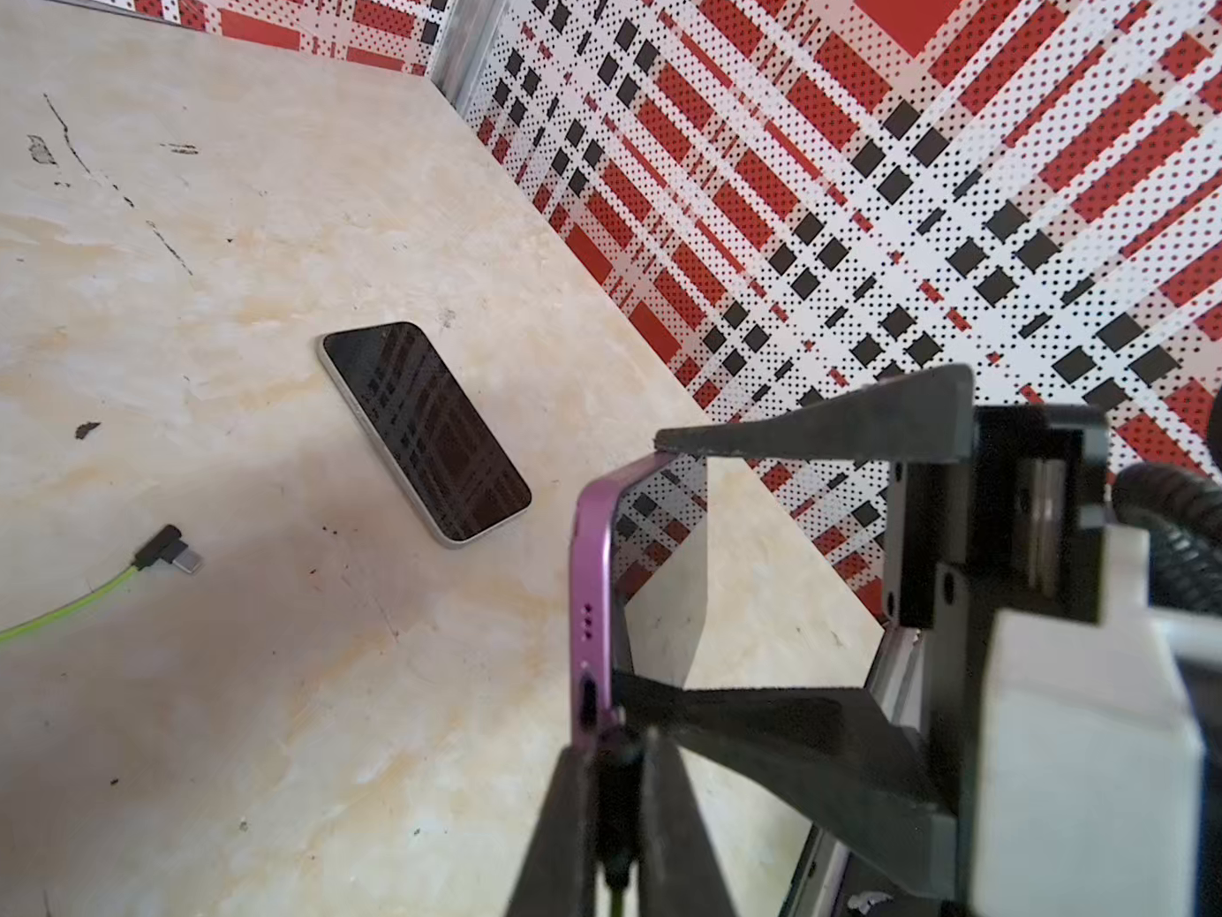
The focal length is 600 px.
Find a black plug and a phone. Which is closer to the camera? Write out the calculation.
Black plug: pixel (166, 545), depth: about 25.5 cm
Phone: pixel (460, 479), depth: about 35.8 cm
Compare the depths: 25.5 < 35.8
Closer to the camera: black plug
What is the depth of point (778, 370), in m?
0.59
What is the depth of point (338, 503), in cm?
31.3
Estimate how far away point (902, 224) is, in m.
0.49
